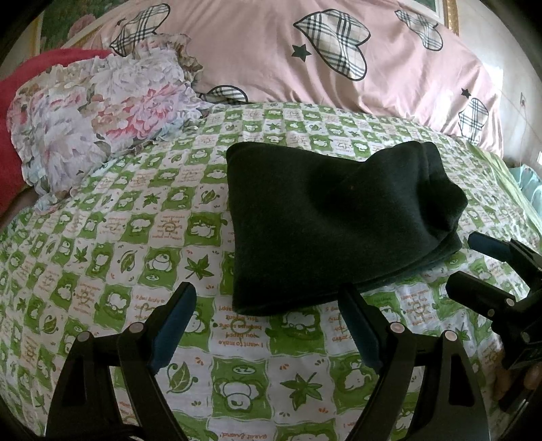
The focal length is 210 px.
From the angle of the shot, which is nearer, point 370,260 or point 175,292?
point 175,292

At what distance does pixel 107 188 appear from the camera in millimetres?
253

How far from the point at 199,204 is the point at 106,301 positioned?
147 millimetres

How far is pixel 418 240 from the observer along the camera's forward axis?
0.446ft

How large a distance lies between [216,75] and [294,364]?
535 mm

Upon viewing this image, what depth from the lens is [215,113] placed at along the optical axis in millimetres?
398

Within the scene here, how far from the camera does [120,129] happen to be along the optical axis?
0.275 m

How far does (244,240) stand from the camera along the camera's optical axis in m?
0.135

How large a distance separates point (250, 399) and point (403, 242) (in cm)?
15.4

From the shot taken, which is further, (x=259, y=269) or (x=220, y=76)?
(x=220, y=76)

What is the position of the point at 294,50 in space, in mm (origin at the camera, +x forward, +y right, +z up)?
(333, 61, 388)

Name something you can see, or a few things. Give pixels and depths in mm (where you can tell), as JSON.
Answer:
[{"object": "floral ruffled pillow", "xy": [102, 115]}, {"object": "dark pants", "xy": [325, 217], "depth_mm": 145}]

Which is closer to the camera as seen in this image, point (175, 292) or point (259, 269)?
point (175, 292)

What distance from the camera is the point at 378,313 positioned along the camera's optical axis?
79 millimetres

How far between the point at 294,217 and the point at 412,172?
0.437ft

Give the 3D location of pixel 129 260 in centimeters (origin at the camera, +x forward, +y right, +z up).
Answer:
(17.5, -13.7, -3.2)

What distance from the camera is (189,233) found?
0.201 m

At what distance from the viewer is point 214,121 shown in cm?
37.8
